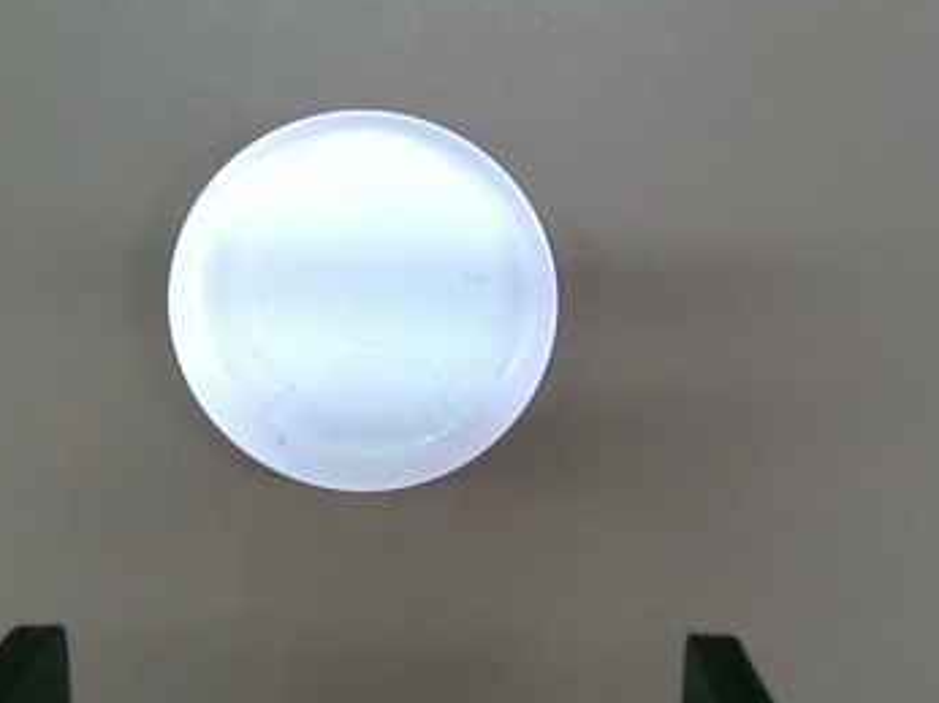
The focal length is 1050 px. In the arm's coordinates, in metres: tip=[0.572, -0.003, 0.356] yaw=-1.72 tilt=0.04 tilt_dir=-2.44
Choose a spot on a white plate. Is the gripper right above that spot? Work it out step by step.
White plate: pixel (359, 270)
Spot straight below the gripper: (405, 297)
Gap right in the image: about -0.021 m
Gap up in the image: about 0.014 m
Image right, in the arm's axes = (cos(yaw), sin(yaw)) = (cos(-1.72), sin(-1.72)) = (-0.149, -0.989)
Image up, in the arm's axes = (-sin(yaw), cos(yaw)) = (0.989, -0.149)
Move = gap right * image right + gap up * image up = -0.021 * (-0.149, -0.989) + 0.014 * (0.989, -0.149) = (0.017, 0.019) m
Target = tip + move = (0.572, -0.003) + (0.017, 0.019) = (0.589, 0.016) m
Length of the move = sqrt(0.017^2 + 0.019^2) = 0.025 m
Lined up (within 0.02 m)? 0.025 >= 0.02, so no
